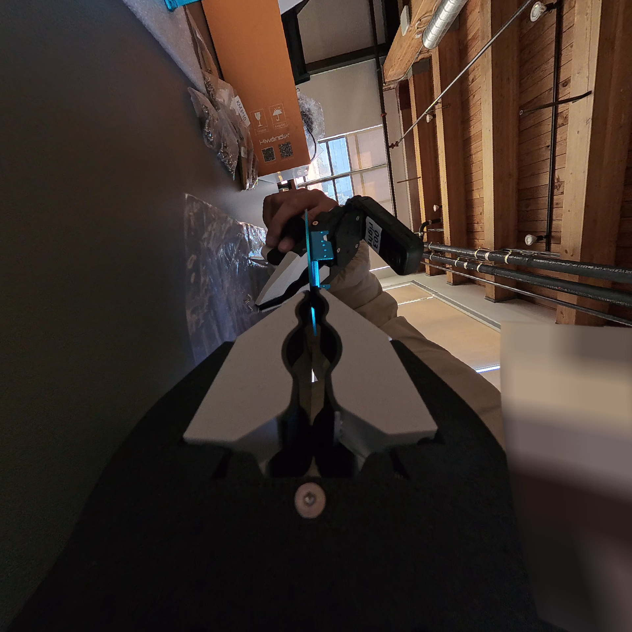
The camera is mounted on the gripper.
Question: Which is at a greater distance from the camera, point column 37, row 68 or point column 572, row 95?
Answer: point column 572, row 95

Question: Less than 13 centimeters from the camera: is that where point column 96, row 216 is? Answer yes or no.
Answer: yes

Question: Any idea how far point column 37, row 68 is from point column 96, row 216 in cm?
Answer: 4.4 centimeters

